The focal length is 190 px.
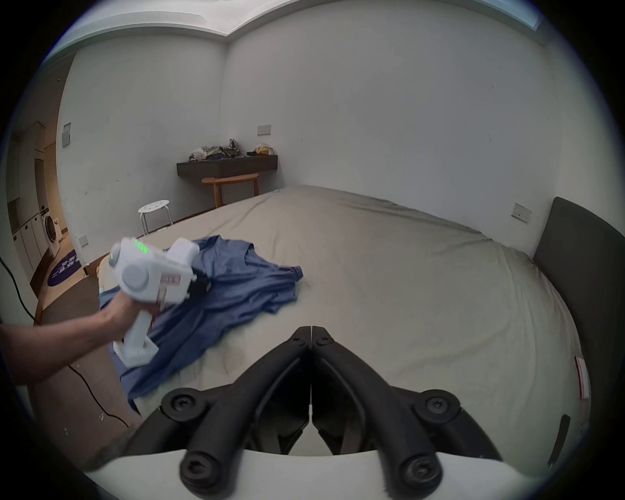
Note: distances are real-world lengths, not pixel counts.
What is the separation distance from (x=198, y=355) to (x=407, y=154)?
1.384m

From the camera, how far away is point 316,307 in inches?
14.95

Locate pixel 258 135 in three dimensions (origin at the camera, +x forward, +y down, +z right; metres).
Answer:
(1.539, -1.124, -0.524)

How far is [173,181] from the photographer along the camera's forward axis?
1541 millimetres

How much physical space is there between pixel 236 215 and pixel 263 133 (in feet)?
3.902

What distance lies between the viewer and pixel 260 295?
0.392 m

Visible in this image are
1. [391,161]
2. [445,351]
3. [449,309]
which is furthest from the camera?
[391,161]

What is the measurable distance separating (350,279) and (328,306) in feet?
0.368

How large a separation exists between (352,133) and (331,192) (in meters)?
0.464

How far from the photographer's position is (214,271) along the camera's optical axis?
44.8 centimetres

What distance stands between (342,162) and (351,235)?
2.732 ft

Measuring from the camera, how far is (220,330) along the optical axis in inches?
11.88

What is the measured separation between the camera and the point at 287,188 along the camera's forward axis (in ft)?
4.362

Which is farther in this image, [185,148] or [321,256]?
[185,148]

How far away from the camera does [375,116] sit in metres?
0.995

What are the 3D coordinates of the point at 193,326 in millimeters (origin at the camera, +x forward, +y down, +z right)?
(294, 149, -234)

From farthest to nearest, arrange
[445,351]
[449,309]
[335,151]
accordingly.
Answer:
[335,151] > [449,309] > [445,351]

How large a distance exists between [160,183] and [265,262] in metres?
1.882

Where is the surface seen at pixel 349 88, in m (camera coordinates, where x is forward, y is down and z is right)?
(0.975, -1.159, 0.267)

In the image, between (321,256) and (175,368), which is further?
(321,256)

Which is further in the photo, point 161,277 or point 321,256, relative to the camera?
point 321,256

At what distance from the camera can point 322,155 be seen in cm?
132.5

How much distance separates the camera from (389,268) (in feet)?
1.700
